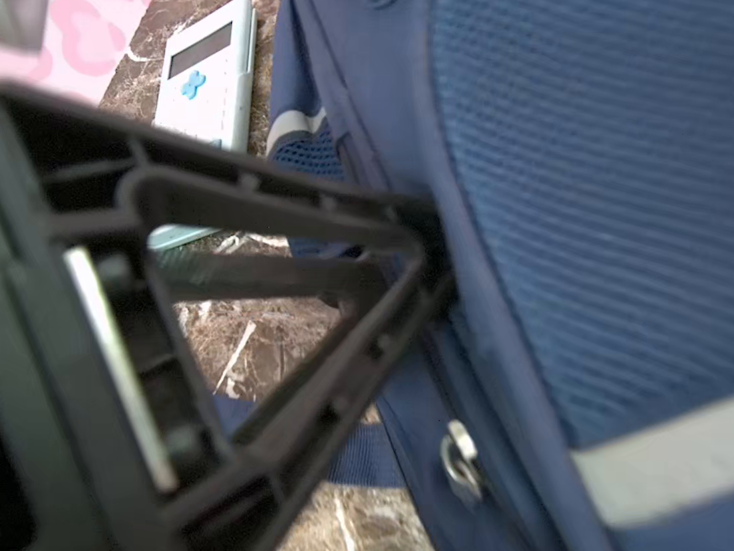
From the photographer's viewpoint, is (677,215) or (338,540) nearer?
(677,215)

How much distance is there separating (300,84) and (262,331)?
114 millimetres

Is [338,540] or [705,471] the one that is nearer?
[705,471]

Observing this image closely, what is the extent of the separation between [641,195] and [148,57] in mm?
439

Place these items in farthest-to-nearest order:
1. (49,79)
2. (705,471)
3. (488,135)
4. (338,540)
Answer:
(49,79) > (338,540) > (488,135) > (705,471)

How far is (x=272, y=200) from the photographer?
80 millimetres

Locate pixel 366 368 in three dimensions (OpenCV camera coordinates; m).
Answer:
(0.000, 0.016, 0.082)

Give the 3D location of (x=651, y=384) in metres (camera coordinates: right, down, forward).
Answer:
(0.041, 0.015, 0.060)

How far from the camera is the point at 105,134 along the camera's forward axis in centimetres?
6.7

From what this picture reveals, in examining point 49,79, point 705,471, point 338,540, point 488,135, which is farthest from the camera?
point 49,79

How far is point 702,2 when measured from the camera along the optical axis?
69 mm

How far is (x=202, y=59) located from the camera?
334 millimetres

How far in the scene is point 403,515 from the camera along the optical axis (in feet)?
0.560

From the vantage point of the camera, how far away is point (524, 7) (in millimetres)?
80

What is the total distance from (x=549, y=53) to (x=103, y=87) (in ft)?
1.765

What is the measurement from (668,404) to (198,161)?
79 millimetres

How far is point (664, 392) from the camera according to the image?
6.0cm

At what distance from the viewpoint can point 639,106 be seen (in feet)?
0.229

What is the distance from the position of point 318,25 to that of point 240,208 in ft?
0.286

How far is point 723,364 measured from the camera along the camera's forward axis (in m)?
0.057

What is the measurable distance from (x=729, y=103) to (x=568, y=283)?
3.5 centimetres

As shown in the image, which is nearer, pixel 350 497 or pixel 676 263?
pixel 676 263

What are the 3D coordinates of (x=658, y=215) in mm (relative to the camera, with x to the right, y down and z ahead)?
(44, -8, 64)
